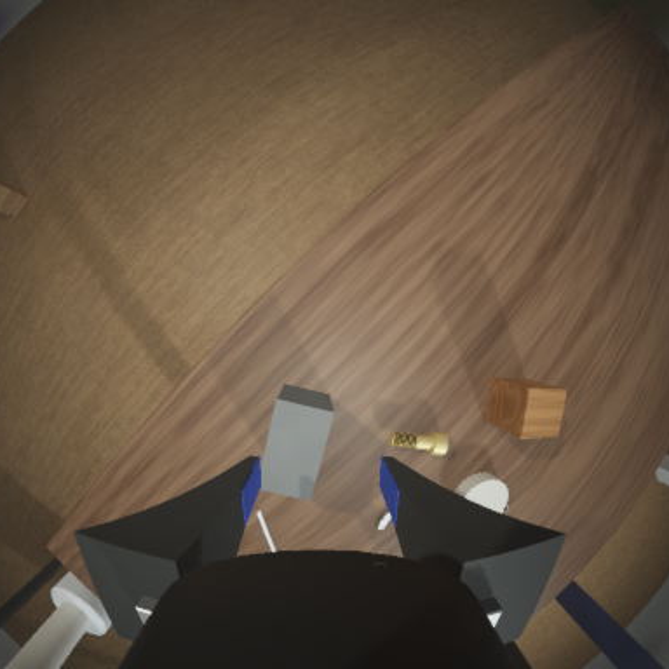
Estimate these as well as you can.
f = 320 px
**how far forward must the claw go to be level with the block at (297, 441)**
2.8 cm

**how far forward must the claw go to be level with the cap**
6.9 cm

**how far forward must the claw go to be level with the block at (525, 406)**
3.1 cm

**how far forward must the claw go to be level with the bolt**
6.9 cm

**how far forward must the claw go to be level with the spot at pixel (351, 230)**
8.2 cm

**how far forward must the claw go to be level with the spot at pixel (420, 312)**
8.4 cm

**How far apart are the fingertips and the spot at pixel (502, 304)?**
19.9 cm

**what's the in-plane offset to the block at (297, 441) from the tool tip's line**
Left by 1.4 cm; up by 0.7 cm

